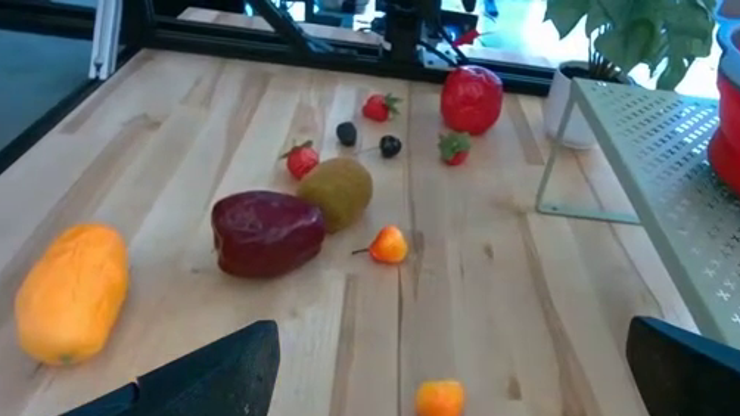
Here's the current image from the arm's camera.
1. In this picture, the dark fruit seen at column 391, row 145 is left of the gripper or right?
Left
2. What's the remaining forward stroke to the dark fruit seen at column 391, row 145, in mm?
446 mm
